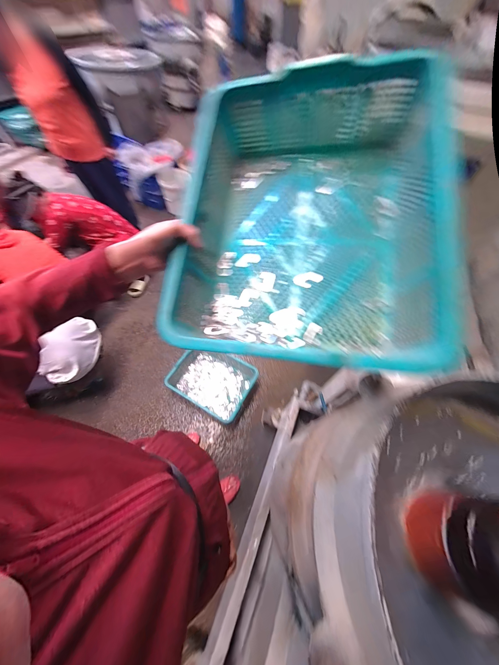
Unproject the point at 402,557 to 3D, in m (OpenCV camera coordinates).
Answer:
(0.273, 0.404, 0.399)

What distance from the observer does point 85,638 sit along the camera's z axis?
5.70 inches

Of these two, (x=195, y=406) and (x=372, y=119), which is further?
(x=195, y=406)

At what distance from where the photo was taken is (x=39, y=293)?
11.72 inches

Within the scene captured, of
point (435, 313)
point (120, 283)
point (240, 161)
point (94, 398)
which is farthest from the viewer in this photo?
point (94, 398)

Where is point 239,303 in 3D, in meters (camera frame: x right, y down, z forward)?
(-0.019, -0.057, 0.432)

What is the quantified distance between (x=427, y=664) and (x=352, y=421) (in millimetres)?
346

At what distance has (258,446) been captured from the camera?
130.6cm

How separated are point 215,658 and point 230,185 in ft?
4.404

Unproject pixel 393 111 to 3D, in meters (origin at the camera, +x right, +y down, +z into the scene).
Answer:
(0.252, -0.386, 0.388)

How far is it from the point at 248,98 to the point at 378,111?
232mm

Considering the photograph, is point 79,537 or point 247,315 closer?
point 79,537

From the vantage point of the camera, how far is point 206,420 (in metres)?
1.351

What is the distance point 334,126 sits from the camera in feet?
1.400

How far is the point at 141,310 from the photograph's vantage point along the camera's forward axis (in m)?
1.850

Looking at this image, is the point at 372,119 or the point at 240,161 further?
the point at 240,161

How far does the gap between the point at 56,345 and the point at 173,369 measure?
1.902ft

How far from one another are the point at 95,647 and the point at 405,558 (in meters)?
0.494

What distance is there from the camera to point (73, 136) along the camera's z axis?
56.25 inches

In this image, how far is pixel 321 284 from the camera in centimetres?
40.3

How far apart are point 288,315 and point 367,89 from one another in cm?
40.0

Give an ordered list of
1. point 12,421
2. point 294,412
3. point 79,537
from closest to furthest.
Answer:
point 79,537 < point 12,421 < point 294,412

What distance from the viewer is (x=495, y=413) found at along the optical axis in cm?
45.9
